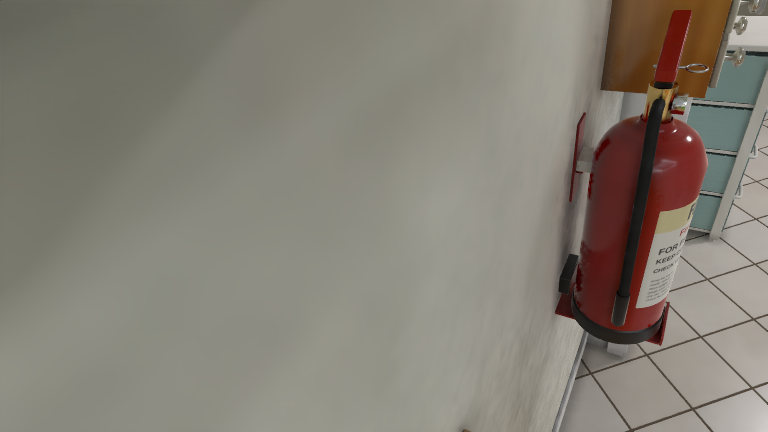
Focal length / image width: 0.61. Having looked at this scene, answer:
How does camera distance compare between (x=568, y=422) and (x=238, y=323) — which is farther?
(x=568, y=422)

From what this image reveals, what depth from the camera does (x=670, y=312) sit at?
1746mm

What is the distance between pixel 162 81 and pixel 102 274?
0.055 meters

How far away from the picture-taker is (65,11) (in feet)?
0.352

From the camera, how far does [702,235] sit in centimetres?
201.9

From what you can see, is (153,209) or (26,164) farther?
(153,209)

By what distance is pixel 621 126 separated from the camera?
0.673 metres

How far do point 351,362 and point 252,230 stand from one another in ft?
0.383

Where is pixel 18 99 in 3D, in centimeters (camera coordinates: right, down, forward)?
(-7.9, -2.5, 10.3)

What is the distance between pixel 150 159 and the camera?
0.132 meters

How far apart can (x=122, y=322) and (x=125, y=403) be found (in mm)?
27

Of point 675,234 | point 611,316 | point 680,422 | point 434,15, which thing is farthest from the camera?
point 680,422

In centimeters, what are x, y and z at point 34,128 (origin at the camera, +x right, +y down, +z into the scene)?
(-7.8, -2.0, 10.7)

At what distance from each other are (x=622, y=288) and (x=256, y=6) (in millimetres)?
727

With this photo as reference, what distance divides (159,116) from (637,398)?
1744 mm

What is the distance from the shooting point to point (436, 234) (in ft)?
1.056

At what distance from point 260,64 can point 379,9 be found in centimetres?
7.6

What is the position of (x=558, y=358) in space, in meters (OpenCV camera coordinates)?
(0.416, 0.340, 1.139)

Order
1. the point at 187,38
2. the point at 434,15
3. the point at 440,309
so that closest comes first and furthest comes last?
the point at 187,38 → the point at 434,15 → the point at 440,309

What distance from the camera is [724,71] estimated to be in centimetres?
162.7

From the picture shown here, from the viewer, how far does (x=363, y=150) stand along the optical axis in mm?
223

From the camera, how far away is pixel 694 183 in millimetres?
633
